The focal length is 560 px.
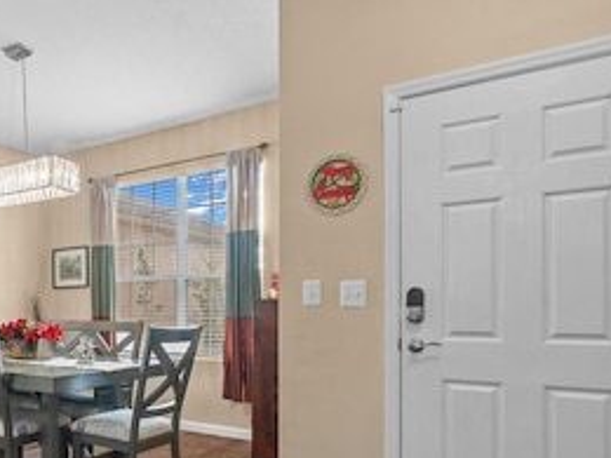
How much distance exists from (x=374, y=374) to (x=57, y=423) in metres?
1.56

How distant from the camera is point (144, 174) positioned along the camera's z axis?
517 centimetres

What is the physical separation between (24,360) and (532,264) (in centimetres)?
256

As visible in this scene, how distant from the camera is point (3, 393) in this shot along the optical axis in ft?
7.64

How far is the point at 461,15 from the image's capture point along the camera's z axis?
2718mm

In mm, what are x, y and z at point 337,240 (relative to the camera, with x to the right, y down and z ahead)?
(96, 72, 2755)

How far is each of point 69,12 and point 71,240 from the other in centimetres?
283

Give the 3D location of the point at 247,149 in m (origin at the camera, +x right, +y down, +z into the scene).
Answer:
(-0.55, -0.63, 4.72)

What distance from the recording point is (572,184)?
2479 millimetres

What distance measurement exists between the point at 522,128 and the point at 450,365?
3.21 ft

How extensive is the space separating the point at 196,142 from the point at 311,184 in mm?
2455

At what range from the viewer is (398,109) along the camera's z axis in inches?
108

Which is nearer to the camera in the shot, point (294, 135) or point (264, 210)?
point (294, 135)

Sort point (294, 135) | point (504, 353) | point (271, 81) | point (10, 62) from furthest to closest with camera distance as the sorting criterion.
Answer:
point (271, 81) > point (10, 62) > point (294, 135) > point (504, 353)

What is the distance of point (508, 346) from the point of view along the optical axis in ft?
8.07

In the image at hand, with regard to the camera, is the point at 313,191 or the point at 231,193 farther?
the point at 231,193

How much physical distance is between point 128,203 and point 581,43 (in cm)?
384

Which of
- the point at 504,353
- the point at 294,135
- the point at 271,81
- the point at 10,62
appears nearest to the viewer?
the point at 504,353

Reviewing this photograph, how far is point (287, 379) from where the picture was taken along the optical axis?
9.05ft

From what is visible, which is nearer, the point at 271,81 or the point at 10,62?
the point at 10,62

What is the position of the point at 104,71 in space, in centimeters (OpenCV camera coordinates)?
(-148, -112, 390)

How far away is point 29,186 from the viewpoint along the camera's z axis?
333cm

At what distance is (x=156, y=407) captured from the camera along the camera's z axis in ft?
9.19
